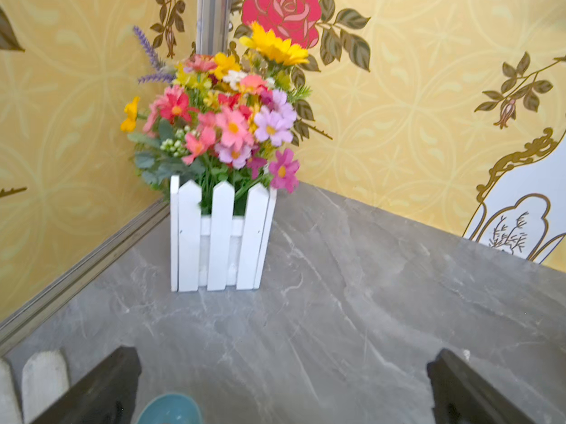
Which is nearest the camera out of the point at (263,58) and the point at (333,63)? the point at (263,58)
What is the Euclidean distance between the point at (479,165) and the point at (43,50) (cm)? 55.1cm
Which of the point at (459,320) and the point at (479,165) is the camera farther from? the point at (479,165)
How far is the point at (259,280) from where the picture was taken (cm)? 31.9cm
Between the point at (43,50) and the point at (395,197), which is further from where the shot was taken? the point at (395,197)
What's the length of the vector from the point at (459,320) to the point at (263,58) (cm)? 34.6cm
